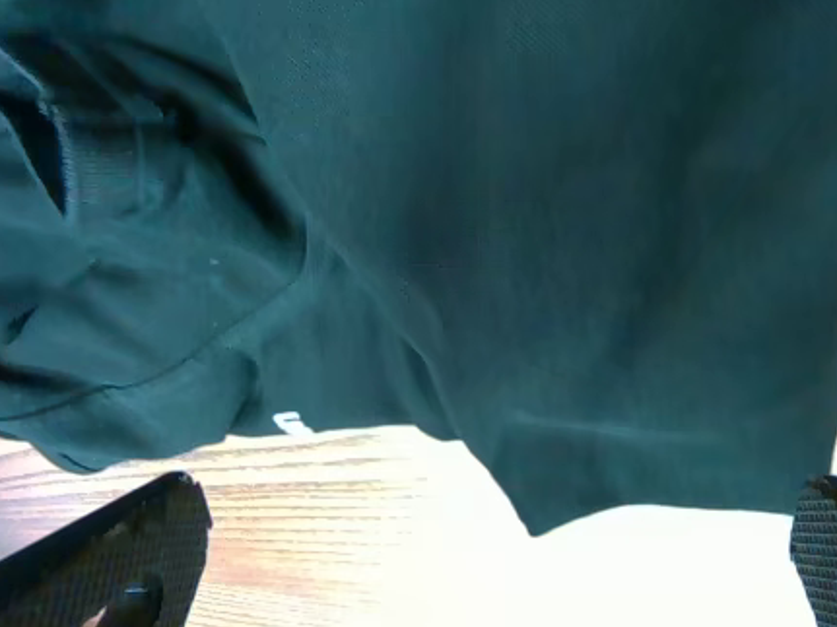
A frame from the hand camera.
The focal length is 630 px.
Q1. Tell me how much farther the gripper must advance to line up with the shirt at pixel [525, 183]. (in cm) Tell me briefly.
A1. I'd say 8.5 centimetres.

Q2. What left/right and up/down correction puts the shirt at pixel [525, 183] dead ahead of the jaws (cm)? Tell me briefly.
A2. You'd go 0.6 centimetres to the right and 2.6 centimetres up.

